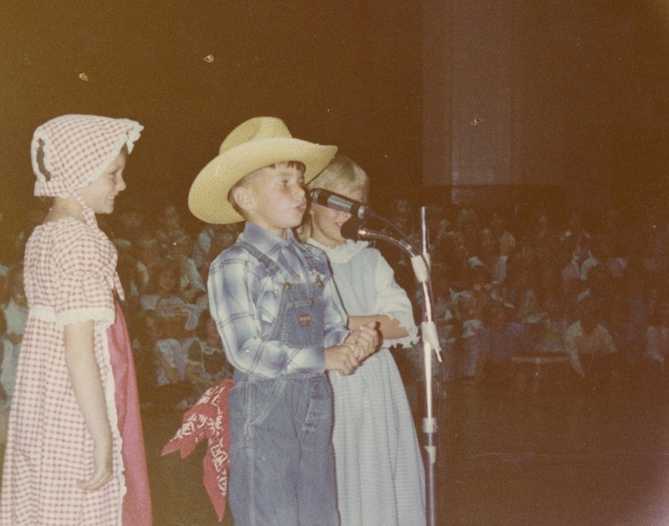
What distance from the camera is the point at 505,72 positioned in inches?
333

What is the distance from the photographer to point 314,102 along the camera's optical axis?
805 cm

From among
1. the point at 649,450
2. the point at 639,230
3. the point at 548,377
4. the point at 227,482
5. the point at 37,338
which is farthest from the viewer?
the point at 639,230

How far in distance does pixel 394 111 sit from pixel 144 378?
437 centimetres

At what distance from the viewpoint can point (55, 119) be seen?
72.2 inches

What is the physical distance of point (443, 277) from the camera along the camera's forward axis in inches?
249

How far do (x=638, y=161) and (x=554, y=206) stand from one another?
1.15 metres

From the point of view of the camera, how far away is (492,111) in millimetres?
8484

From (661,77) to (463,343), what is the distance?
178 inches

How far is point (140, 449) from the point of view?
187 cm

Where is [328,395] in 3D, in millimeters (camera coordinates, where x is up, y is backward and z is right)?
(-316, -2016, -15)

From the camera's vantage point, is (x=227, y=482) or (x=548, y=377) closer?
(x=227, y=482)

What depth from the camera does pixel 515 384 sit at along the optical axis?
6.03 meters

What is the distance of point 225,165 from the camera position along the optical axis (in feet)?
6.72

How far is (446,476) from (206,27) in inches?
188

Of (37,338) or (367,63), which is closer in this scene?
(37,338)

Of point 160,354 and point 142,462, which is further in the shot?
point 160,354

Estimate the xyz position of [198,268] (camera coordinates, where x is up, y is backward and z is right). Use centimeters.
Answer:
(-4, -561, -90)

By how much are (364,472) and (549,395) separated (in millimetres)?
3736

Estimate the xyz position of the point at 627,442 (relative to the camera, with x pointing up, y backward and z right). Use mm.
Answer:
(-987, -4656, 1608)

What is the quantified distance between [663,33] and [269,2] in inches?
175

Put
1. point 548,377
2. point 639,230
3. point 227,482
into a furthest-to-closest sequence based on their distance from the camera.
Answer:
point 639,230 → point 548,377 → point 227,482

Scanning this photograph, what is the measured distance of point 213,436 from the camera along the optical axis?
6.97 feet
